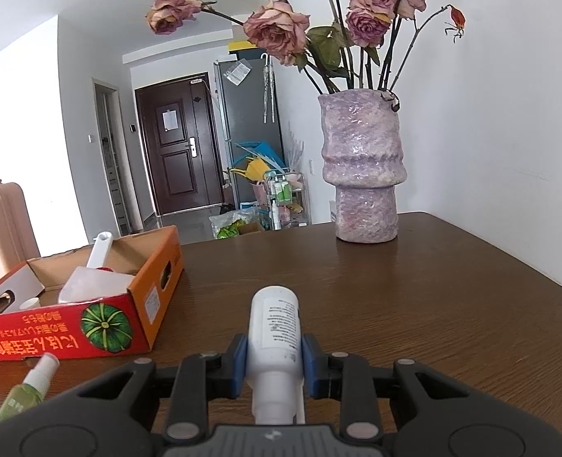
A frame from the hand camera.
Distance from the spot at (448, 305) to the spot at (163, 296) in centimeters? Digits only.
32.6

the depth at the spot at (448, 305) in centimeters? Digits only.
28.6

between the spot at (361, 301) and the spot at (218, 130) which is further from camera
spot at (218, 130)

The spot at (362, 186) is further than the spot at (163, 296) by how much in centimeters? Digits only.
10.5

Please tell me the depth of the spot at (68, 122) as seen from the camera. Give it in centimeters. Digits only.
228.5

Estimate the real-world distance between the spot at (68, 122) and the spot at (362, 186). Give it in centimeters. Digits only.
298.8

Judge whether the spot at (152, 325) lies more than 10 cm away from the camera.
Yep

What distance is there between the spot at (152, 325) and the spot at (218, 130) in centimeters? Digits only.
459.5

